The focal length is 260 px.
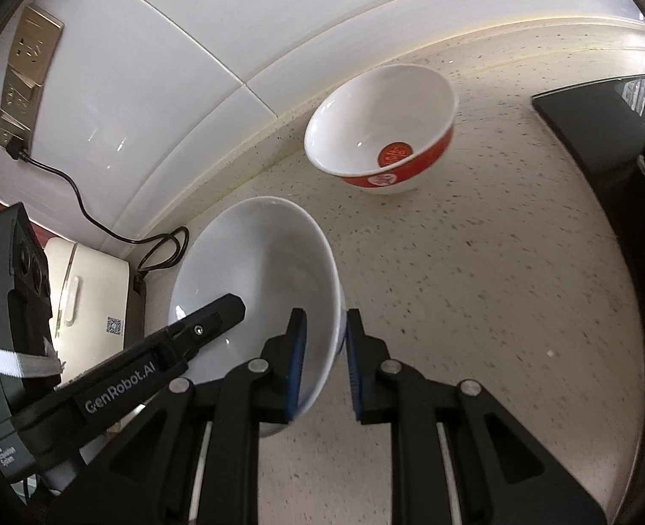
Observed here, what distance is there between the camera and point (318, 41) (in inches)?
7.70

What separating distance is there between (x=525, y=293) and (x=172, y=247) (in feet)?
1.54

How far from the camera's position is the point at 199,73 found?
0.649 ft

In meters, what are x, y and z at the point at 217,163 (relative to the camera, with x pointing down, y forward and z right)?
(-0.133, 0.315, -0.142)

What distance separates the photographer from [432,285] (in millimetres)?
168

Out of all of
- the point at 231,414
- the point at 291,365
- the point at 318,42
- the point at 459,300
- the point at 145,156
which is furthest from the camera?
the point at 145,156

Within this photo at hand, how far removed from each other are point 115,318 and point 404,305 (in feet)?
1.36

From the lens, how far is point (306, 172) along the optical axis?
0.27 meters

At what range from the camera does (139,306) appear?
1.261ft

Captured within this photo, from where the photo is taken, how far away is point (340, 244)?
0.715ft

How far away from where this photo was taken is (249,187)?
0.32m

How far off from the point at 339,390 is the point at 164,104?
33.7 cm

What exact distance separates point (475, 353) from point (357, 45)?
299 millimetres

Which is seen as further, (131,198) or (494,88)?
(131,198)

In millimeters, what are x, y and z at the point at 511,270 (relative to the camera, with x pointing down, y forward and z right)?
(5, 139, 125)

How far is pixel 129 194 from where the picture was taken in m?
0.32

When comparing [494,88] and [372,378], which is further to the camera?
[494,88]
